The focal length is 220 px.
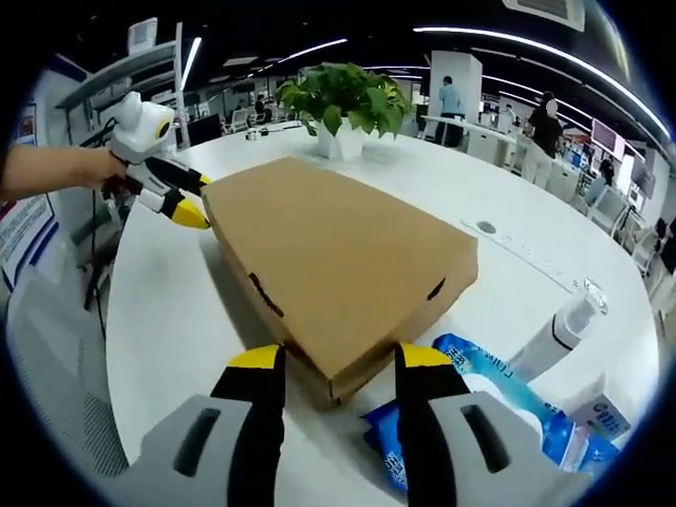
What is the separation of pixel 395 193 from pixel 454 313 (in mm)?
281

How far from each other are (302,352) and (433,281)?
0.081m

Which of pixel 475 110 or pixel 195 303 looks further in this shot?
pixel 475 110

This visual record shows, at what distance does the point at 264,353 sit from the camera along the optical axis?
0.315 ft

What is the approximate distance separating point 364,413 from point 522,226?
444 mm

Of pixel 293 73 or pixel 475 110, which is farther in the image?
pixel 293 73

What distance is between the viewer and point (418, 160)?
2.060 feet

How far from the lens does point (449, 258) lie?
0.134m

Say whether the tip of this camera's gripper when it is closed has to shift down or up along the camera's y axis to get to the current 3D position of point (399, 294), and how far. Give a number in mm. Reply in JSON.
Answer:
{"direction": "up", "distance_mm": 31}

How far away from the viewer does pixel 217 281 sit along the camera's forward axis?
0.244 metres

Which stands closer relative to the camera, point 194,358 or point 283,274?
point 283,274

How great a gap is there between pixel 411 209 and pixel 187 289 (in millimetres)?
272

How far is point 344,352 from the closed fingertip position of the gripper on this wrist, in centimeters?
3.8

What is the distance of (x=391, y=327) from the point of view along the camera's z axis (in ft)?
0.329

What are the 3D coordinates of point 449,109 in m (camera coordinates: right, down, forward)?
(2.559, -3.263, 3.959)

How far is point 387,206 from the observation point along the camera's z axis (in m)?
0.187

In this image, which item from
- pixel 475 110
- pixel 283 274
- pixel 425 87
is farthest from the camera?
pixel 425 87

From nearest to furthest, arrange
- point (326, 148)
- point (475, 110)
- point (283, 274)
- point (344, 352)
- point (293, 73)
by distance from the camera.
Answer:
point (344, 352)
point (283, 274)
point (326, 148)
point (475, 110)
point (293, 73)

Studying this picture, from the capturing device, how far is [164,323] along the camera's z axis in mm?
189

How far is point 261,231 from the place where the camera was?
16.5 centimetres

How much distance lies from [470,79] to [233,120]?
5670mm

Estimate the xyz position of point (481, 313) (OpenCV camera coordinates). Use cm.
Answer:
(15.7, 7.0, 20.3)

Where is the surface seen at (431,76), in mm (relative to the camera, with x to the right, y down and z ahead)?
(2237, -4202, 3841)

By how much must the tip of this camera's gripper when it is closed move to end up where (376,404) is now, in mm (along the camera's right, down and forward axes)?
(18, 66, 15)

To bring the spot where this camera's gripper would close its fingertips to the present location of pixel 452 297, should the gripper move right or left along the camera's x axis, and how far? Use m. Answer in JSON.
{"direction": "right", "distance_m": 0.071}

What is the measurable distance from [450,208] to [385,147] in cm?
46.4

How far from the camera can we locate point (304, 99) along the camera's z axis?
47.4 cm
